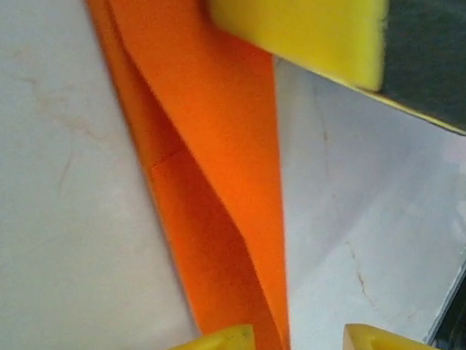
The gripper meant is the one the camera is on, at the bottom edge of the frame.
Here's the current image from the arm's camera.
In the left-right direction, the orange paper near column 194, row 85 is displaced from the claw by 0.022m left.
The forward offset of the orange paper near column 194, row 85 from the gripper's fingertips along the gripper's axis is 0.020m.
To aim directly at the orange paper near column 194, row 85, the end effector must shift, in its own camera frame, up.
